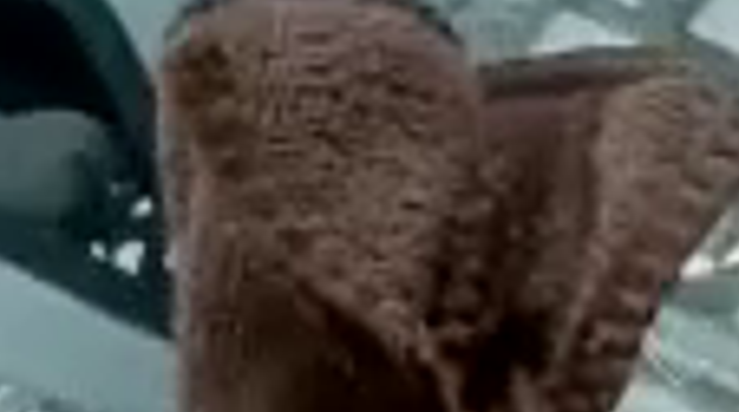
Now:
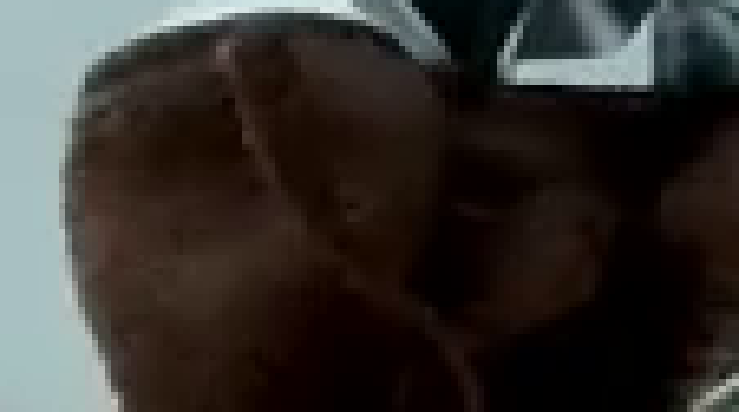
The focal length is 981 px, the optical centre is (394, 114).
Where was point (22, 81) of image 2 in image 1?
hidden
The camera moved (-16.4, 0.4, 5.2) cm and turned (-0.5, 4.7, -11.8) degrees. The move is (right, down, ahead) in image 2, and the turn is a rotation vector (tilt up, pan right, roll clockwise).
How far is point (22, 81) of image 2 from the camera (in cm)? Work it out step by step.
In image 1: hidden, so can't triangulate
Estimated depth ~ 128.7 cm
